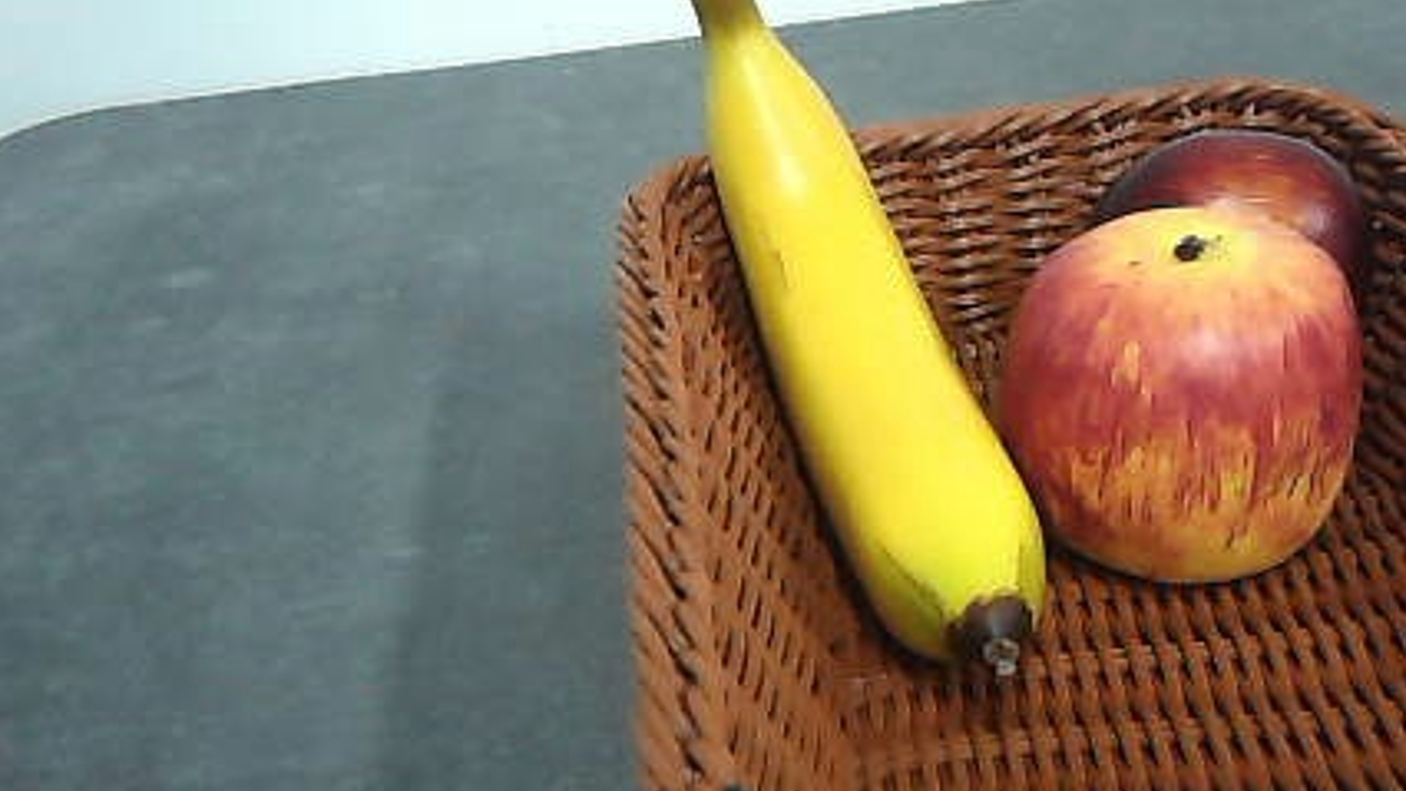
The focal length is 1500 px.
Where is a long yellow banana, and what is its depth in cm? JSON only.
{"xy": [927, 504], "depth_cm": 27.5}
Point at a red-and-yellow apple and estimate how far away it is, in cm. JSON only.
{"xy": [1179, 388], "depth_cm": 27.9}
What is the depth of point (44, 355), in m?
0.482
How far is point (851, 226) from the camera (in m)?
0.347
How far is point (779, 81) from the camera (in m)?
0.358
